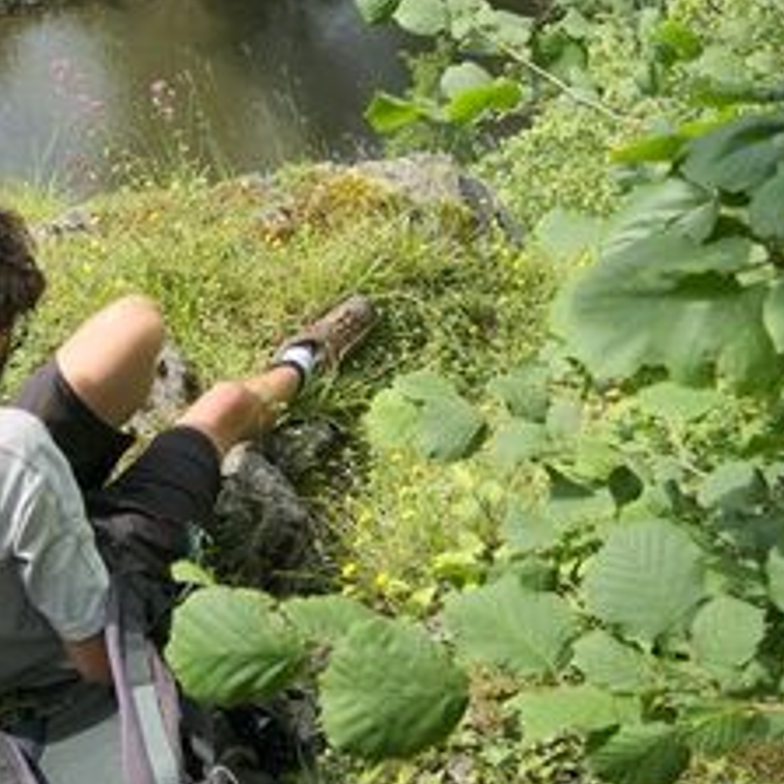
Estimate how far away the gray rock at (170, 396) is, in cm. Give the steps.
Edges: (181, 349), (143, 439)
Real span ≈ 27.7 cm
Span in pixels = √((181 - 143)² + (439 - 349)²) = 98 px
Focal length ≈ 1460 px
Depth = focal length × real span / span in pixels = 1460 × 27.7 / 98 = 412.7 cm
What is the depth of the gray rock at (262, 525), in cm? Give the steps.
Edges: (251, 446), (251, 586)
Real span ≈ 34.8 cm
Span in pixels = 586 - 446 = 140 px
Depth = focal length × real span / span in pixels = 1460 × 34.8 / 140 = 362.9 cm
